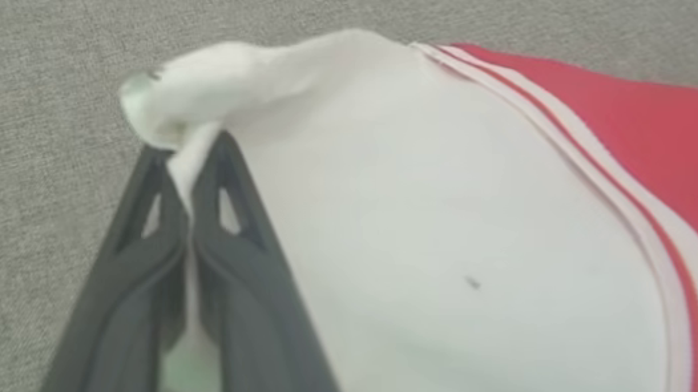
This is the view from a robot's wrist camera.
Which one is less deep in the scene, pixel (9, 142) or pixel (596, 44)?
pixel (9, 142)

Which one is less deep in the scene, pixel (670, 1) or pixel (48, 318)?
pixel (48, 318)

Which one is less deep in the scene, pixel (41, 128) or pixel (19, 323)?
pixel (19, 323)

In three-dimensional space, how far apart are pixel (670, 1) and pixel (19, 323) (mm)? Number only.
285

